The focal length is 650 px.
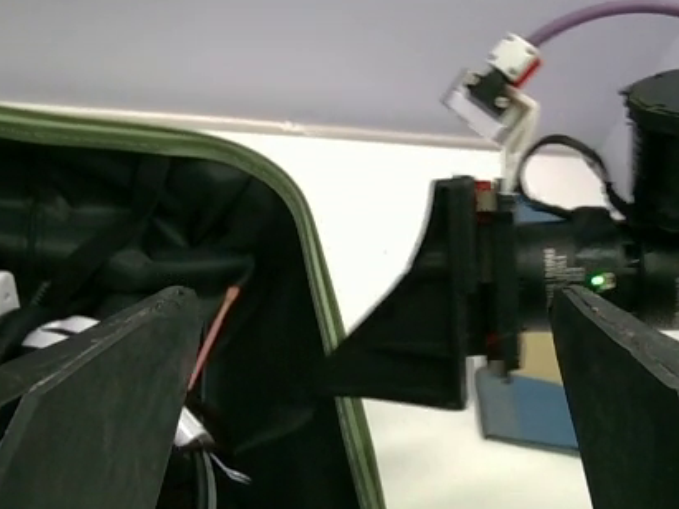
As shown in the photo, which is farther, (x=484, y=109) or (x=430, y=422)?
(x=430, y=422)

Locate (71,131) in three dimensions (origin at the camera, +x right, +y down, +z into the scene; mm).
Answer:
(-206, -96, 514)

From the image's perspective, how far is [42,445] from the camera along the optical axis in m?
0.091

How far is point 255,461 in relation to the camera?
1.537ft

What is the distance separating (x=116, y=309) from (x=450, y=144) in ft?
1.818

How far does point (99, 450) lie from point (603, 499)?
0.087 metres

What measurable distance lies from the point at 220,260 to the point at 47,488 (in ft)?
1.603

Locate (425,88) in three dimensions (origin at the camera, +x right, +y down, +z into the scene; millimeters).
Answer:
(117, -226, 862)

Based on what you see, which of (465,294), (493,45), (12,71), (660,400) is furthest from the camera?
(493,45)

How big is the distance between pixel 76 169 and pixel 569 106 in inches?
28.86

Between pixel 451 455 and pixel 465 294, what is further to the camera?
pixel 451 455

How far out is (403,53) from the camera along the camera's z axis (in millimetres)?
809

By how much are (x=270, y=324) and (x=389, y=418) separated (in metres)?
0.133

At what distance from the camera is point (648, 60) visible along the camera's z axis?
3.081 ft

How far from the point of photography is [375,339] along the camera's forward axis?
296 mm

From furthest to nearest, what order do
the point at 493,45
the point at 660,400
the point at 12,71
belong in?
1. the point at 493,45
2. the point at 12,71
3. the point at 660,400

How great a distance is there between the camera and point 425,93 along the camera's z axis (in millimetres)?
870

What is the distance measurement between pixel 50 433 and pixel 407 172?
75.5cm

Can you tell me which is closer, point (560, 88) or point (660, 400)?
point (660, 400)

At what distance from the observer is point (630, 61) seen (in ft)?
3.056

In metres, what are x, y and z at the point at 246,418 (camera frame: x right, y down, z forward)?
(-0.067, 0.120, 0.489)

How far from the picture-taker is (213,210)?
585 mm

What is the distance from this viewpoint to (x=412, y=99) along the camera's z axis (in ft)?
2.860
